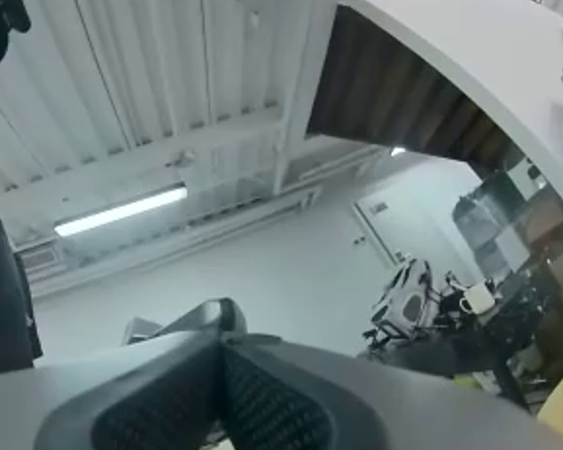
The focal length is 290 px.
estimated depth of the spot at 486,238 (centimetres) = 208.5
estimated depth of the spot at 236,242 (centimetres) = 338.3
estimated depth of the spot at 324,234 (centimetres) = 361.3
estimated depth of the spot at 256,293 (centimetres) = 316.1
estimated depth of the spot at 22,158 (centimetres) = 147.0
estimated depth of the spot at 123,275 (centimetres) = 296.4
